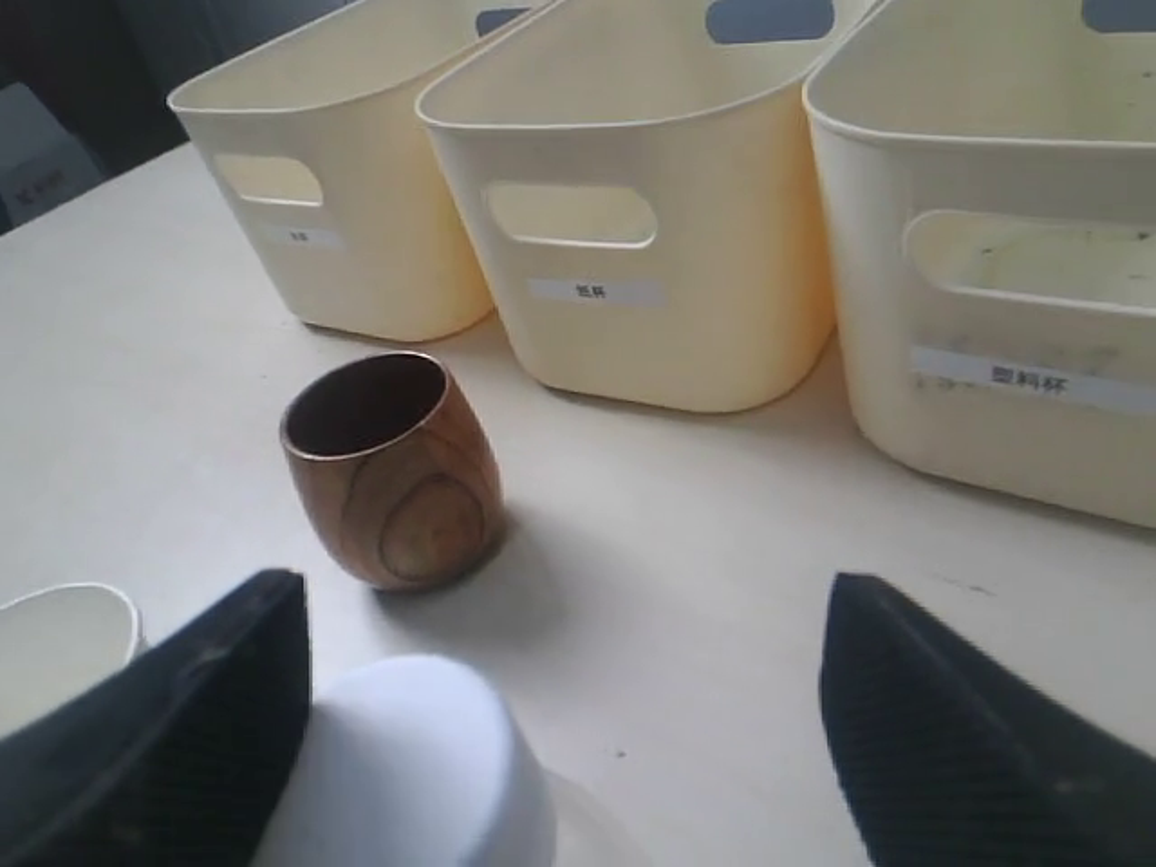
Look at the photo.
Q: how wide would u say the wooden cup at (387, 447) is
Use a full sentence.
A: From the image, the width of the wooden cup at (387, 447) is estimated at 2.7 inches.
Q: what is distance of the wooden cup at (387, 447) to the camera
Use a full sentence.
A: From the look of it, the wooden cup at (387, 447) is 12.0 inches from the camera.
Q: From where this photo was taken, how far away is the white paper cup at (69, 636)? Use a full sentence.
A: The range from the camera to the white paper cup at (69, 636) is 10.9 inches.
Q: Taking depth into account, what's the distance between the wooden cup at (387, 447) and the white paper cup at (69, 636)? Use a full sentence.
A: The vector from the wooden cup at (387, 447) to the white paper cup at (69, 636) has a length of 4.4 inches.
